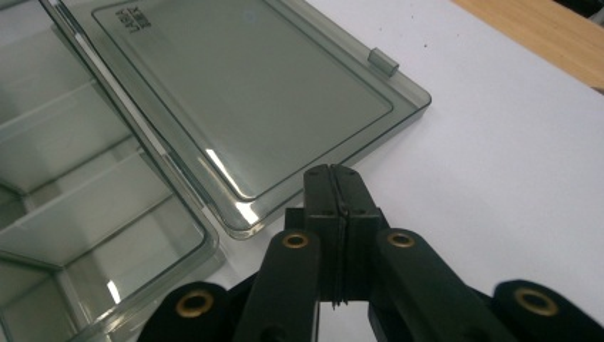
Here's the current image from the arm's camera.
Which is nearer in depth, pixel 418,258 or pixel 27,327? pixel 418,258
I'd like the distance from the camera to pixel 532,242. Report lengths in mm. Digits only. 151
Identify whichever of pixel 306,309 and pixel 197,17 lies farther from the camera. pixel 197,17
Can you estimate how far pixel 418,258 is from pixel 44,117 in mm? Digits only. 165
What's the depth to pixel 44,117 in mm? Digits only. 139
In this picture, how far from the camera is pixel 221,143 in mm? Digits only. 169
